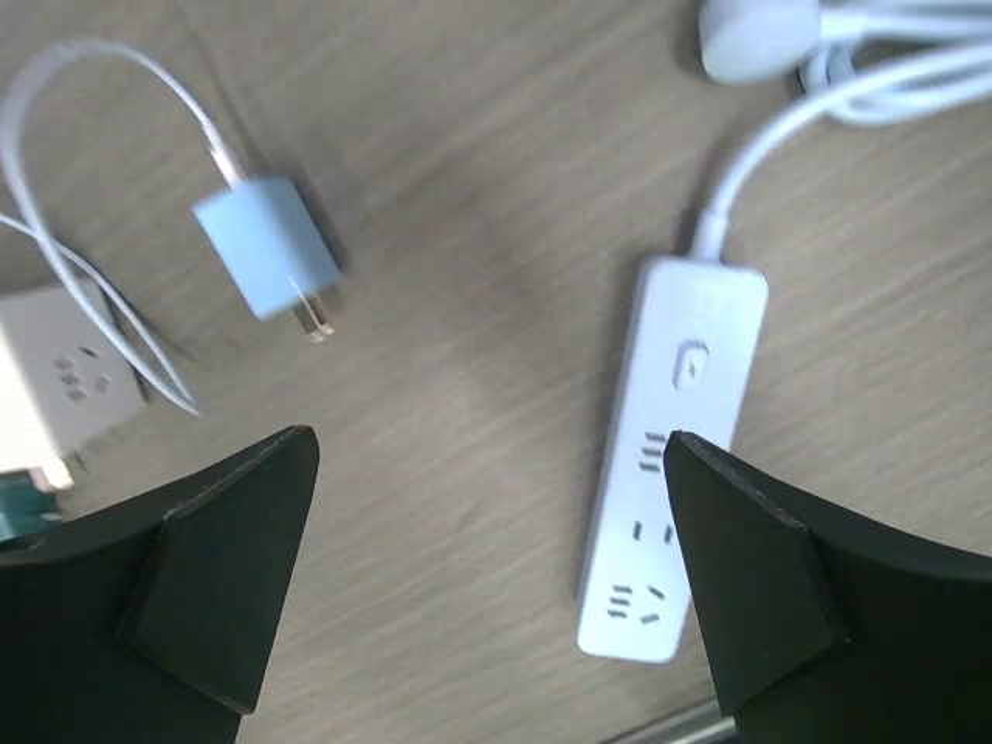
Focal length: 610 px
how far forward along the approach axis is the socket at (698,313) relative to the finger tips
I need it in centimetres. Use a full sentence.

Projected onto the approach axis, the distance from the fingertips to the socket at (698,313) comes to 7.4 centimetres.

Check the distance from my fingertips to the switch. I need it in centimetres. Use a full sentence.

Measured at the fingertips, my distance to the switch is 10.5 centimetres.

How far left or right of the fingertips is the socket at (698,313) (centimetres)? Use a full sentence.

For the fingers to line up with the socket at (698,313), the hand should shift 7.4 centimetres right.

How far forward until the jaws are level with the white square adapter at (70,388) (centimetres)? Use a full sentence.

Ignoring sideways offset, the white square adapter at (70,388) is ahead of the fingertips along the approach axis by 5.7 centimetres.

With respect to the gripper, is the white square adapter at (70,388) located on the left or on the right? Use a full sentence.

Compared with the jaws, the white square adapter at (70,388) is off to the left.

